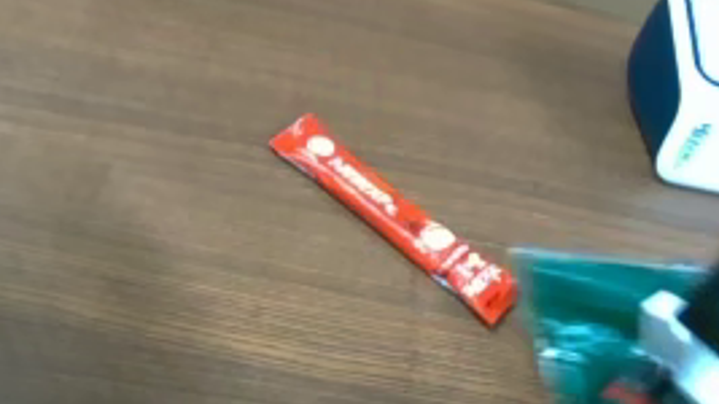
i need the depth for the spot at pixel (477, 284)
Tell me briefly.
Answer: Approximately 43.9 cm.
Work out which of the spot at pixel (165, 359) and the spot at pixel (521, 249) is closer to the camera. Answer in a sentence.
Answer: The spot at pixel (165, 359) is nearer.
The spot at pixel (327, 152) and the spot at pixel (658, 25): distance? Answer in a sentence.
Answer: The distance is about 25.0 cm.
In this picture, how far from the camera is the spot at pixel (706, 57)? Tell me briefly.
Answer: About 53.9 cm.
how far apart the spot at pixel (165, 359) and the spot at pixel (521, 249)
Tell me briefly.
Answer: Close to 20.6 cm.
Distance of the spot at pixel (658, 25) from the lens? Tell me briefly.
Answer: Depth: 57.6 cm.
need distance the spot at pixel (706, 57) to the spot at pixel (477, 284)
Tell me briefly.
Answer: Estimated: 22.3 cm.
